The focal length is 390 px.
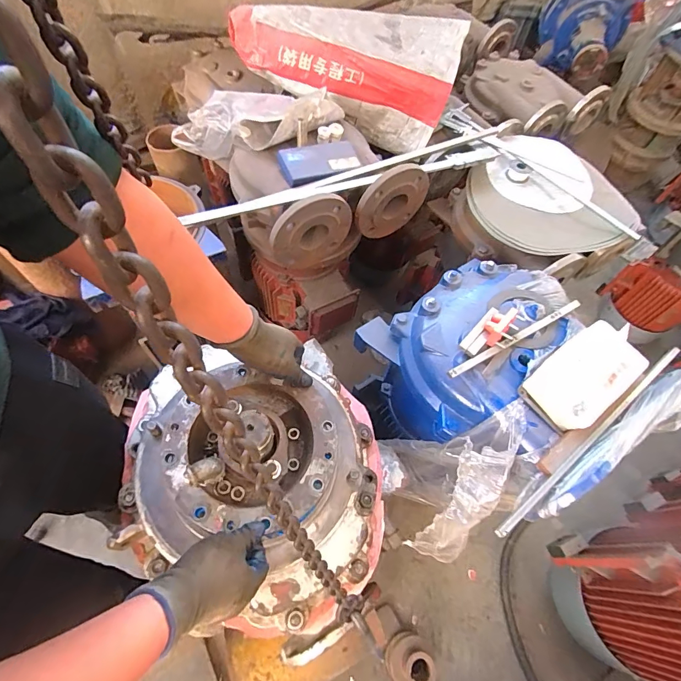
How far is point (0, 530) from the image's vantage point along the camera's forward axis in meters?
0.61

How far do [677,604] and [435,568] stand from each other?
56.6 cm

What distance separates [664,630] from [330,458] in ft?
2.69

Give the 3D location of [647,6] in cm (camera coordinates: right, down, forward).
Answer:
(120.5, -131.2, 154.7)

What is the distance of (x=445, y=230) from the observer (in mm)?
1275

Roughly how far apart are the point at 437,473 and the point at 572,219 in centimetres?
65.8

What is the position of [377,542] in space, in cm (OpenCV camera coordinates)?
(6.4, 35.3, 68.6)

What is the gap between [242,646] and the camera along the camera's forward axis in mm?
875

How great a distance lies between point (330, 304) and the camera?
43.76 inches

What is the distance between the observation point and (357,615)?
576 mm

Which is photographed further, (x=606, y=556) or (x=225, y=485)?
(x=606, y=556)

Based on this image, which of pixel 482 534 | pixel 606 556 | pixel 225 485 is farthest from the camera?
pixel 482 534

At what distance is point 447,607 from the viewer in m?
1.12

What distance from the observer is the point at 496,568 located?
1.17 metres

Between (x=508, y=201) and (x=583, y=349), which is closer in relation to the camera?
(x=583, y=349)

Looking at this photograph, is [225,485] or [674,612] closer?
[225,485]

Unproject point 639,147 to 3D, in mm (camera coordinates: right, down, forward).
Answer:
(1415, -915, 1864)

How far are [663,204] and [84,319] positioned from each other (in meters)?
2.41

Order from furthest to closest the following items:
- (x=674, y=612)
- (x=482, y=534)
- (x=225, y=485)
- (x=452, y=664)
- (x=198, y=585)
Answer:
(x=482, y=534) → (x=452, y=664) → (x=674, y=612) → (x=225, y=485) → (x=198, y=585)

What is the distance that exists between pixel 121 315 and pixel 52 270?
20.4 cm

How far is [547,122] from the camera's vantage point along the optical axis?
1.10m

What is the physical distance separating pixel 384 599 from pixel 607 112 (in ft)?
7.19

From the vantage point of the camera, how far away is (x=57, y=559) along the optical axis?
0.63m
